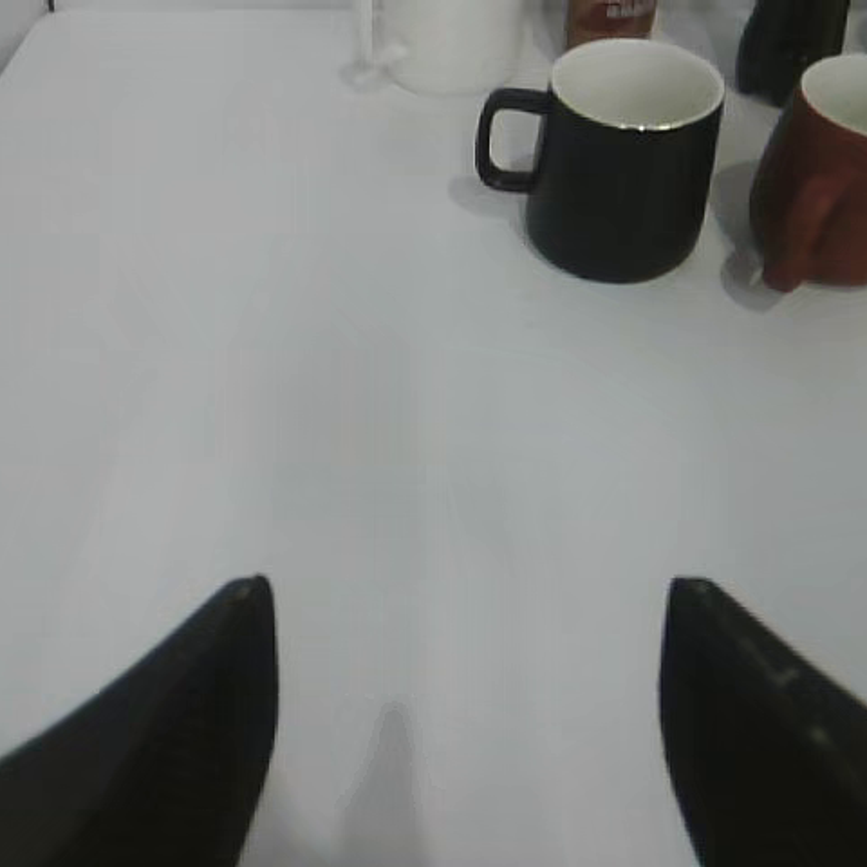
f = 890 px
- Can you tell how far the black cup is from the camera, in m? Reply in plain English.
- Approximately 0.400 metres.
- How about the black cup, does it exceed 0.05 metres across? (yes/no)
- Yes.
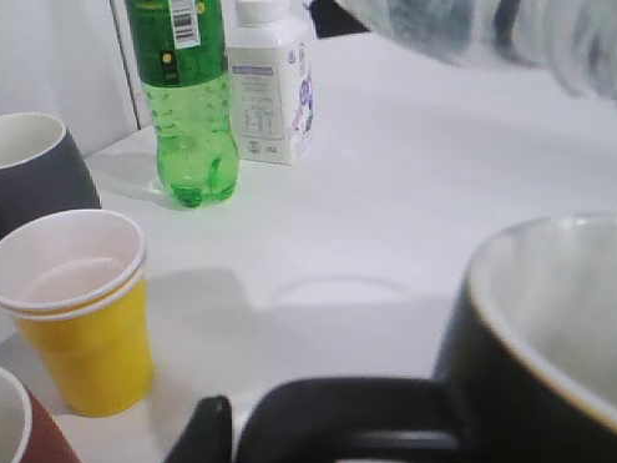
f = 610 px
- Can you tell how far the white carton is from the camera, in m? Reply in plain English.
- Approximately 0.493 metres.
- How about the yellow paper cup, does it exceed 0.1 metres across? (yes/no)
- No.
